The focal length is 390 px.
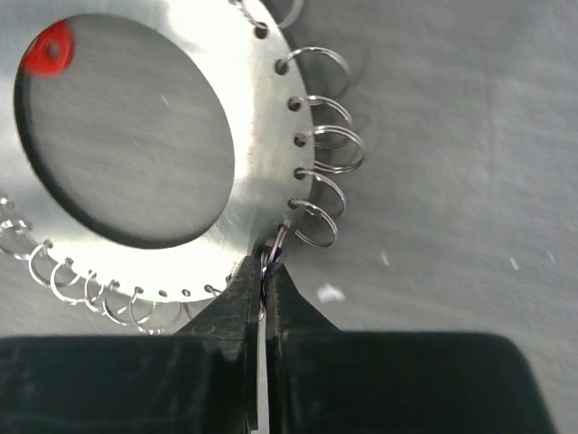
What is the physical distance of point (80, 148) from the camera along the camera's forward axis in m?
0.150

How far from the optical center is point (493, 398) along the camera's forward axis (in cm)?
3.1

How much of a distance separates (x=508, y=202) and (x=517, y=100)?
33 mm

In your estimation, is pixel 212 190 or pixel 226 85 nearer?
pixel 226 85

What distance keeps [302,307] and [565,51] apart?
10.2 centimetres

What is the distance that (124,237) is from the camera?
165mm

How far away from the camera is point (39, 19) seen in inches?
5.09

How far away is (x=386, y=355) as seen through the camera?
33 mm

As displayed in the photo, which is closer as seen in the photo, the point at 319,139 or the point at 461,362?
the point at 461,362

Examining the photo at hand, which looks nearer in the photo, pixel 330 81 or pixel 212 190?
pixel 330 81

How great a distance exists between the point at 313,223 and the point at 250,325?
0.068 metres

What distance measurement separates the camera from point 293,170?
0.136 metres

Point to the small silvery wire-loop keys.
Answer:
[275, 244]

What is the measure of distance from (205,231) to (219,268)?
0.055 ft

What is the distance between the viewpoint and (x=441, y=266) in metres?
0.145

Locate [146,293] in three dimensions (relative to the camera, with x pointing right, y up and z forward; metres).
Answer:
(-0.064, -0.034, 0.172)

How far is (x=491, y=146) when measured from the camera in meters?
0.125

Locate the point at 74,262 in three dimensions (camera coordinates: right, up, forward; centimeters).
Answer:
(-9.8, -2.1, 17.3)
